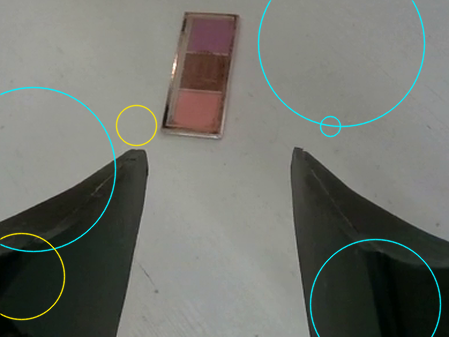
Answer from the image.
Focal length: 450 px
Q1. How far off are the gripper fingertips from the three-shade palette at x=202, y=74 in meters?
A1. The three-shade palette at x=202, y=74 is located 0.212 m from the end effector's fingertips.

